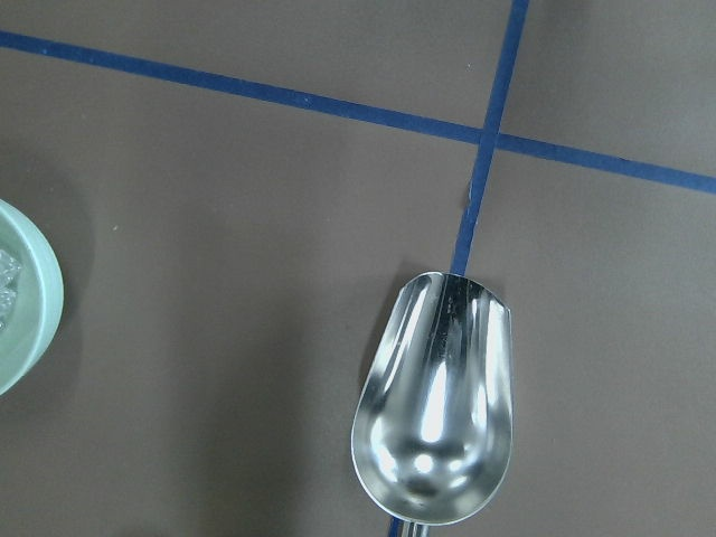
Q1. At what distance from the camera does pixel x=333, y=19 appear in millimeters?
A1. around 321 mm

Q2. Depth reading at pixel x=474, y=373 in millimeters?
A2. around 320 mm

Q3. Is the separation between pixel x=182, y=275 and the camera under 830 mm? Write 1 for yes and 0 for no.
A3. 1

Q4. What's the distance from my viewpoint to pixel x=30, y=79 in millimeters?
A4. around 328 mm

